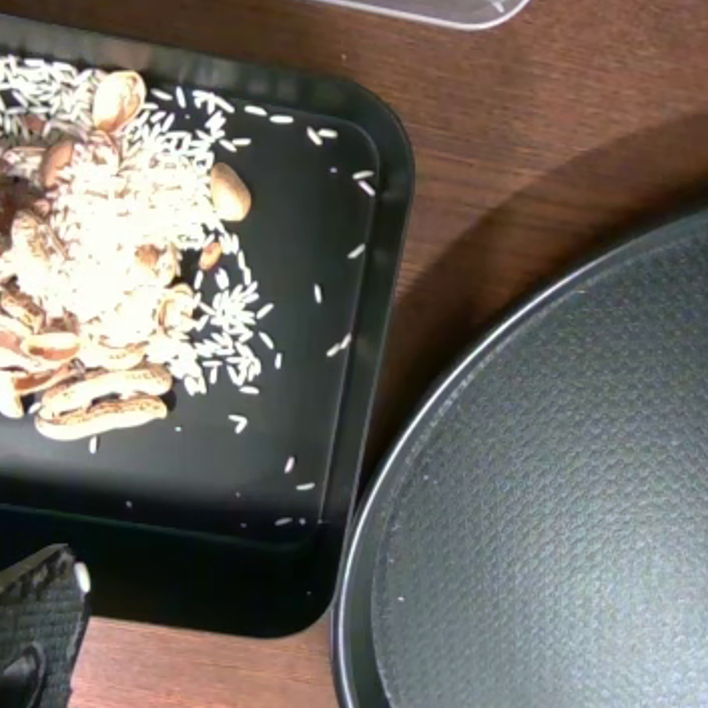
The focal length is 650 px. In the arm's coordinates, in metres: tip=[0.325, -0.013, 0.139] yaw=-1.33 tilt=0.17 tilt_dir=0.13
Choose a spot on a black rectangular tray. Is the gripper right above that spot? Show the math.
Black rectangular tray: pixel (193, 526)
Where the gripper would land: (396, 326)
Error right in the image ≈ -0.081 m
Error up in the image ≈ -0.082 m
Image right, in the arm's axes = (cos(yaw), sin(yaw)) = (cos(-1.33), sin(-1.33)) = (0.238, -0.971)
Image up, in the arm's axes = (-sin(yaw), cos(yaw)) = (0.971, 0.238)
Move = error right × image right + error up × image up = -0.081 × (0.238, -0.971) + (-0.082) × (0.971, 0.238) = (-0.099, 0.059) m
New position = tip + move = (0.325, -0.013) + (-0.099, 0.059) = (0.226, 0.046) m
Distance to move = √((-0.099)² + 0.059²) = 0.115 m
Lined up (within 0.02 m)? 0.115 ≥ 0.02, so no
